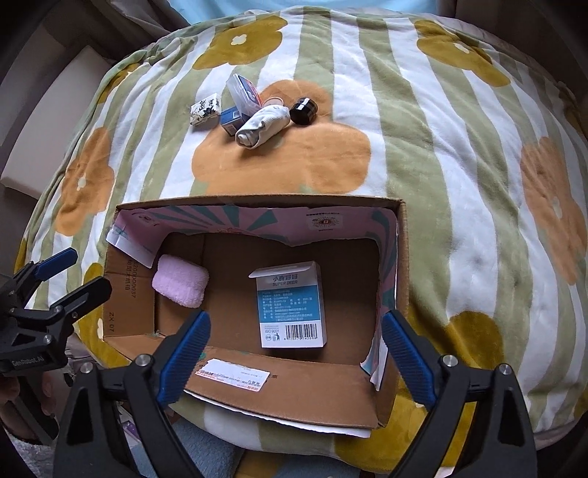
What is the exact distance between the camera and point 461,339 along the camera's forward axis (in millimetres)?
176

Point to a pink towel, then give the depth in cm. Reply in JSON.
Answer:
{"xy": [180, 281], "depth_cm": 23.7}

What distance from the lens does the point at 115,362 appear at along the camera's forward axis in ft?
0.85

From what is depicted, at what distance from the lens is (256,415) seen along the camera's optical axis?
0.13 m

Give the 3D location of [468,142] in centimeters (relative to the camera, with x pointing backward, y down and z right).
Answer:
(-21.1, -14.8, 23.6)

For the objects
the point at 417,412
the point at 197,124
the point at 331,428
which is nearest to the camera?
the point at 331,428

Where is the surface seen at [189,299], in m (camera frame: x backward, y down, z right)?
(-0.235, 0.055, -0.121)

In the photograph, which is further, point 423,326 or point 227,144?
point 227,144

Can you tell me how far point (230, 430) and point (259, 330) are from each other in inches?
4.84

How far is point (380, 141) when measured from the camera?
9.48 inches

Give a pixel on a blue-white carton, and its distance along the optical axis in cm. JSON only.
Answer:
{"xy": [290, 305], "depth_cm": 21.2}

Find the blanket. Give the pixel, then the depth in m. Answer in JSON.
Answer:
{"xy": [459, 184], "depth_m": 0.204}

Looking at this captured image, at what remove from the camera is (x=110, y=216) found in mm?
340

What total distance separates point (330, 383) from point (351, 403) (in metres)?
0.03

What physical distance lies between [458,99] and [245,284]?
430 mm

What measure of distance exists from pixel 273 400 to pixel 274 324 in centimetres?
8.0

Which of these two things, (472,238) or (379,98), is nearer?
(472,238)

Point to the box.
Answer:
(390, 294)

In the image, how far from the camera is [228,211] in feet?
0.62

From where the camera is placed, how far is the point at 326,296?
0.22 metres

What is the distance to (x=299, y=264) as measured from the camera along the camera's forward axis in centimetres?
21.5
